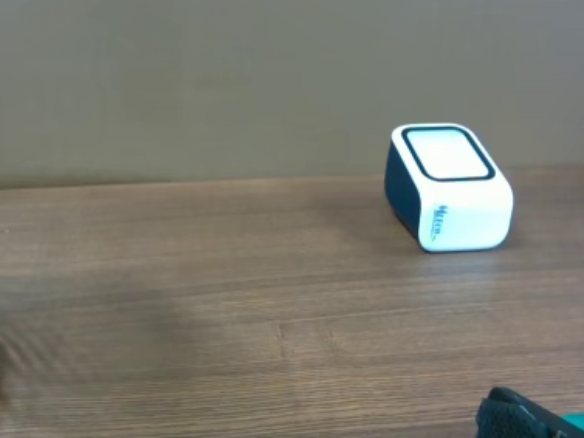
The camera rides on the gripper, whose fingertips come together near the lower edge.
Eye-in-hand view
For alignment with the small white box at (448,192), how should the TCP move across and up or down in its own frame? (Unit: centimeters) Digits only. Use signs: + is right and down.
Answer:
(20.1, 8.6)
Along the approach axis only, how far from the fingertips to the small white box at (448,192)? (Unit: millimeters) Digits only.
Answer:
352
